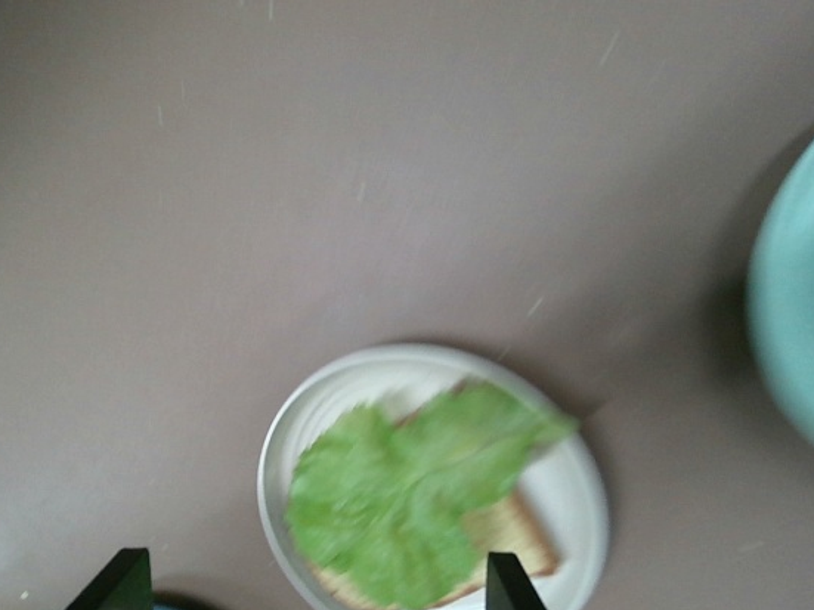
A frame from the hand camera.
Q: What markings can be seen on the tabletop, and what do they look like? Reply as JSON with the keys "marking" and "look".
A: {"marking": "scratches", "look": "short, thin and pale"}
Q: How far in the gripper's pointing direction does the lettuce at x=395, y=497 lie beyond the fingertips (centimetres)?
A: 15.8cm.
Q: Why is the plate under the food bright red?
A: The plate isn't red; it's white or off-white.
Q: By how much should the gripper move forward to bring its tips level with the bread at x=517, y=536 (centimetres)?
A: 13.8cm.
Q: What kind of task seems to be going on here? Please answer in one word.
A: Sandwich-making
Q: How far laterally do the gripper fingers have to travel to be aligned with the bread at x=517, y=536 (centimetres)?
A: 9.6cm right.
